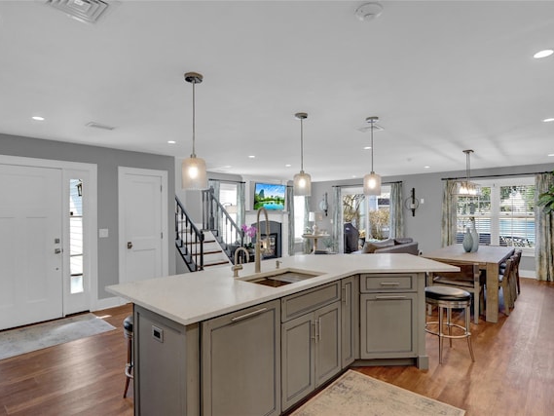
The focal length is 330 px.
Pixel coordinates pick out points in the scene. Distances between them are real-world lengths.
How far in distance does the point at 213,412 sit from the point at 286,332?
650 mm

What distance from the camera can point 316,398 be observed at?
249 cm

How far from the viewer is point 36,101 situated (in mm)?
2918

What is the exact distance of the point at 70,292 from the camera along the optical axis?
4.61m

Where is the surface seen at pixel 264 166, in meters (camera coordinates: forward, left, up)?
(7.14, 0.27, 0.90)

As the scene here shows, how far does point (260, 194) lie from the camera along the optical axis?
9100 mm

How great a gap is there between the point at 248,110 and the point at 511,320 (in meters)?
4.28

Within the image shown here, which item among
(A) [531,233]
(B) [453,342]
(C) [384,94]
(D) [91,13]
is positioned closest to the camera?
(D) [91,13]

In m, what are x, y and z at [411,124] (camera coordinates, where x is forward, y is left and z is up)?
(3.77, -1.53, 0.95)

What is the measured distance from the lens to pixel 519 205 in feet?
24.4

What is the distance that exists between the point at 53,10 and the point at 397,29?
1787 mm

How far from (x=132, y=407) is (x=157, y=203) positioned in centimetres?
355

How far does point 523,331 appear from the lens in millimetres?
3935

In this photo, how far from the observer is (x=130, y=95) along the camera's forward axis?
2815 mm

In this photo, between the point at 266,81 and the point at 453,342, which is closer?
the point at 266,81

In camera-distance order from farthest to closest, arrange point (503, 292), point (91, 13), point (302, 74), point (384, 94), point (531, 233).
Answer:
point (531, 233)
point (503, 292)
point (384, 94)
point (302, 74)
point (91, 13)

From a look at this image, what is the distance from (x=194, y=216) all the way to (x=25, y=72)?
5.25 metres

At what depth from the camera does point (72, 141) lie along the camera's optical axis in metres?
4.52

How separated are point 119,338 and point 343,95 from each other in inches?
139

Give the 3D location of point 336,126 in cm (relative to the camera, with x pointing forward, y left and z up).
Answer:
(384, -69, 95)

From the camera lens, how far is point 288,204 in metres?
10.1

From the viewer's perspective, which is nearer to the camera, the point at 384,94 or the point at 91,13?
the point at 91,13
